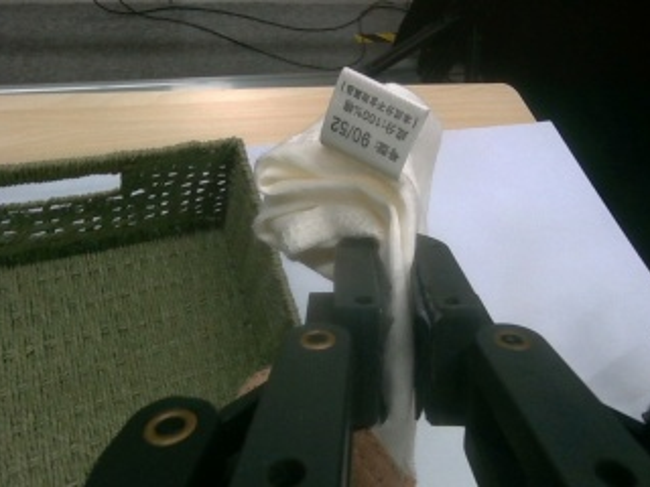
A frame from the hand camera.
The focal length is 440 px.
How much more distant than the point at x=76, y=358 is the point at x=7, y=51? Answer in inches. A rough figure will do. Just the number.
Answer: 36
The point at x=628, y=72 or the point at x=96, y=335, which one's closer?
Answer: point at x=96, y=335
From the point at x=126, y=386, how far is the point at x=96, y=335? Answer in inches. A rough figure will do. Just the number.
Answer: 2
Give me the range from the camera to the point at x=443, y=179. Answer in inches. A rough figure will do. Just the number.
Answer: 22
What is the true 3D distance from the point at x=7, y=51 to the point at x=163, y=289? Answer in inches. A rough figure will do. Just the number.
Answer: 50
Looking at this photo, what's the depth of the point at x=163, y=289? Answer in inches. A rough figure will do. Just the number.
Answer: 15
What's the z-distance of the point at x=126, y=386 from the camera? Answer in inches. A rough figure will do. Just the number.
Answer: 13
